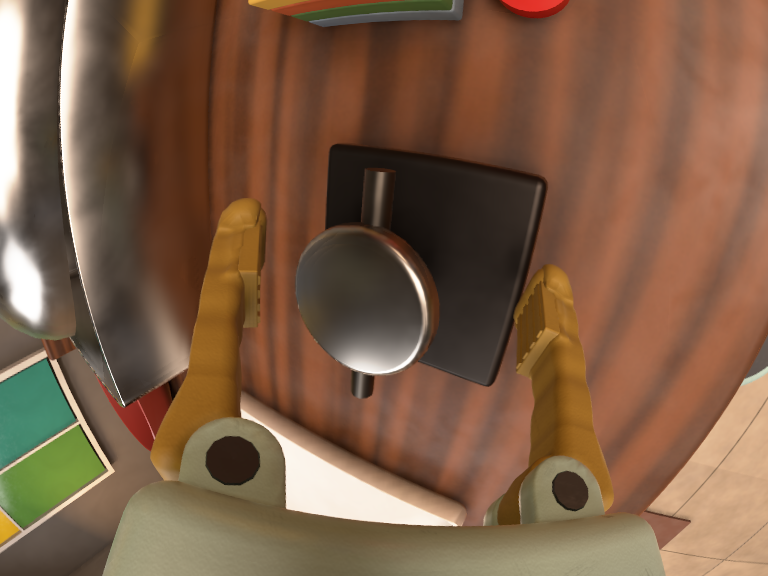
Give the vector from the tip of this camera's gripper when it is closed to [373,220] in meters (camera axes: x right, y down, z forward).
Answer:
(-0.010, -0.016, 0.002)

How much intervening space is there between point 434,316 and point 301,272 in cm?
6.1

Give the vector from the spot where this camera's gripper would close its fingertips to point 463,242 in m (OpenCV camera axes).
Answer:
(0.032, -0.012, 0.039)

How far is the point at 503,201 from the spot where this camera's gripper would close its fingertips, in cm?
6.1

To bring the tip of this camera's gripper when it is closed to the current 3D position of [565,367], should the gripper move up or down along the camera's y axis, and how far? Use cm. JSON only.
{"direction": "down", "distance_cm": 3.3}

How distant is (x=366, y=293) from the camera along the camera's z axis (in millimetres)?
142

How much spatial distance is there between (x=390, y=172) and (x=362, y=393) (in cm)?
10.7

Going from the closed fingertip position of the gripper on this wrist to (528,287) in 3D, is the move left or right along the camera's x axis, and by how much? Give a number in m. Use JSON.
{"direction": "right", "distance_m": 0.050}

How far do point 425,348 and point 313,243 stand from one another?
0.06 meters

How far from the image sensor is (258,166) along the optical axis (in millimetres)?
248

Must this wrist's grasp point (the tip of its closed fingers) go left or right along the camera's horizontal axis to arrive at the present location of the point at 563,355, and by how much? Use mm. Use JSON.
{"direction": "right", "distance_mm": 46}

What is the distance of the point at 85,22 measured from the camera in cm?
13.0

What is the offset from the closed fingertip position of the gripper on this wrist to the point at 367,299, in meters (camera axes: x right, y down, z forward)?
(-0.013, 0.014, 0.008)

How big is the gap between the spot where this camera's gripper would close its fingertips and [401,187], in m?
0.06

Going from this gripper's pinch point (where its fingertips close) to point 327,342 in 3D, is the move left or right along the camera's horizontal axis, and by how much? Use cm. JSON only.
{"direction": "left", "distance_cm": 3.2}

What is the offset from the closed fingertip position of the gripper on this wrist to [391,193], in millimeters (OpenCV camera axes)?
(-4, -26, 0)

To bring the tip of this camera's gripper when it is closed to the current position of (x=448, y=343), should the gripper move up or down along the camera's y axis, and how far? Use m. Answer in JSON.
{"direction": "down", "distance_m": 0.041}

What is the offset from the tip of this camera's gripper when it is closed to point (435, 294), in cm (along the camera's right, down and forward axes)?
(1.3, 1.2, 0.0)

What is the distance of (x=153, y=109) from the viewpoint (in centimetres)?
20.7

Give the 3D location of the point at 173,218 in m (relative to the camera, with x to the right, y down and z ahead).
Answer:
(-0.171, -0.056, 0.257)
